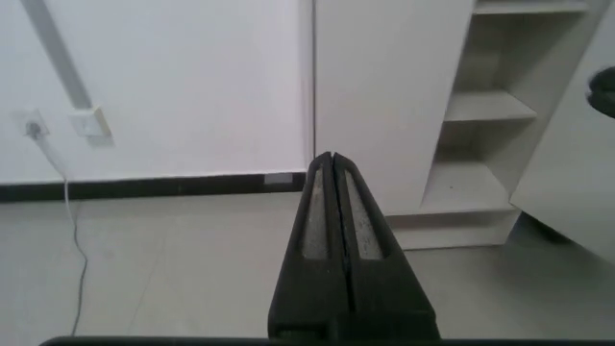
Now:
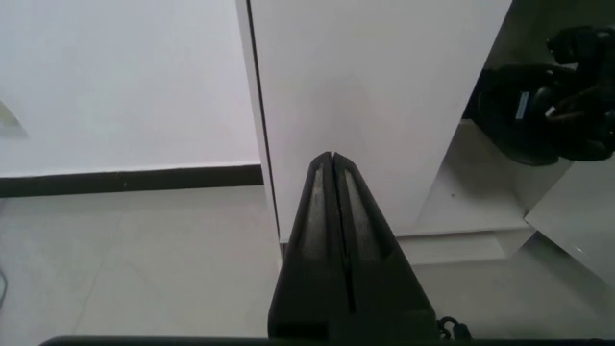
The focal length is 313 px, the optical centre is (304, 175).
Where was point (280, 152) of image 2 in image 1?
[328, 133]
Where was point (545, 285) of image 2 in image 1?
[533, 262]
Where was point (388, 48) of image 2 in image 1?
[399, 62]
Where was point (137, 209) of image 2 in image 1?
[194, 207]
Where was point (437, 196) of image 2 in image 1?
[438, 186]
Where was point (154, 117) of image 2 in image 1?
[218, 130]
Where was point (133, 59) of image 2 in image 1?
[211, 85]
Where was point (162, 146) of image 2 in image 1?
[220, 155]
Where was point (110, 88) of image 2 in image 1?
[190, 107]
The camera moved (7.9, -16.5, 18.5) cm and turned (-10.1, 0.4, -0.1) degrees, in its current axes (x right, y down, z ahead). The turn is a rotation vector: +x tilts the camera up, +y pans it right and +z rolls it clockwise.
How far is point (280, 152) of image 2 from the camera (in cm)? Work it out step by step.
In image 1: (328, 133)
Lens distortion: small
Corrected for the turn = (328, 133) rotated by (10.1, -0.4, 0.1) degrees = (327, 75)
Parallax in y = 75 - 152 = -77 px
Pixels from centre = 75 - 175 = -100 px
Depth = (focal length · move down - pixels from centre · move ahead) / parallax = (313 · (-16.5) - (-100) · 18.5) / (-77) = (-5164.5 - (-1850)) / (-77) = -3314.5 / (-77) = 43.0 cm
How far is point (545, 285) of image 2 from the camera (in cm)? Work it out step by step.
In image 1: (533, 262)
Lens distortion: small
Corrected for the turn = (533, 262) rotated by (10.1, -0.4, 0.1) degrees = (522, 205)
Parallax in y = 205 - 285 = -80 px
Pixels from centre = 205 - 175 = 30 px
Depth = (focal length · move down - pixels from centre · move ahead) / parallax = (313 · (-16.5) - 30 · 18.5) / (-80) = (-5164.5 - 555) / (-80) = -5719.5 / (-80) = 71.5 cm
